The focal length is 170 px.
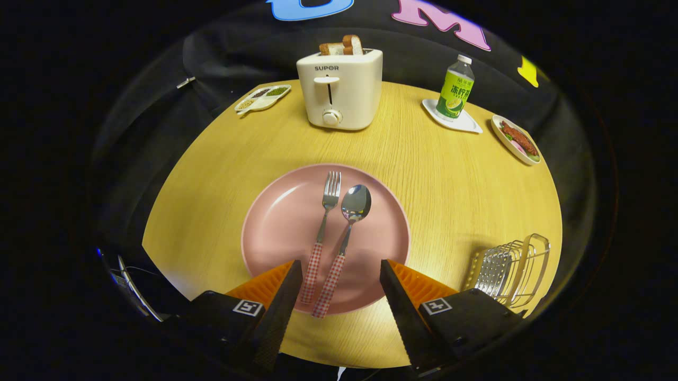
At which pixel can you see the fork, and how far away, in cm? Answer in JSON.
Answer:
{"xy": [329, 198], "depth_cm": 22.9}

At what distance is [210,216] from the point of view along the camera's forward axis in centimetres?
23.5

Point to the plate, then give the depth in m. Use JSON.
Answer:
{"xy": [280, 222], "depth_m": 0.218}

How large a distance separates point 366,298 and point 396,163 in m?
0.22

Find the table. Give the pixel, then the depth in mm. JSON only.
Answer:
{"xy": [424, 174], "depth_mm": 247}

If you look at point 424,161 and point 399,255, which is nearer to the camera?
point 399,255

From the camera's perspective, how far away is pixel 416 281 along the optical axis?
103 millimetres

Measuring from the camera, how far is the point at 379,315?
0.16 metres

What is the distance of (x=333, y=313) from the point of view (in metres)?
0.14

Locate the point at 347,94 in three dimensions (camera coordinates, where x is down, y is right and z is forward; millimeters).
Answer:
(-180, 5, 222)

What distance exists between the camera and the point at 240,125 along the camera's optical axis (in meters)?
0.36

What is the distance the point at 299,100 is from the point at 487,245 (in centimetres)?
55.0

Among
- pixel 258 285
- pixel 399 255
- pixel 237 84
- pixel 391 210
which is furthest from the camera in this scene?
pixel 237 84

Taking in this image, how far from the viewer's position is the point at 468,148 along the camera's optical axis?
26.9 centimetres

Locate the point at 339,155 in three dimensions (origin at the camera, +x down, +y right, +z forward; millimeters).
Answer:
(-79, -6, 276)

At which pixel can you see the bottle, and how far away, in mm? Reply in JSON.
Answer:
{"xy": [455, 90], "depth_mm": 225}

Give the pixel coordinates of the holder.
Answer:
(511, 270)

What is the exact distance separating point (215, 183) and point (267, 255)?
0.20 m

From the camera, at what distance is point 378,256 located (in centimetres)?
19.1

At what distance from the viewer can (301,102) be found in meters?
0.38

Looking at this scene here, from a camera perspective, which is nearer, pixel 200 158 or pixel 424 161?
pixel 424 161

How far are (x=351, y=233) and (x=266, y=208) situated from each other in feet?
0.40

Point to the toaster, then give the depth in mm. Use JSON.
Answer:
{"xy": [340, 90], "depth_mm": 215}
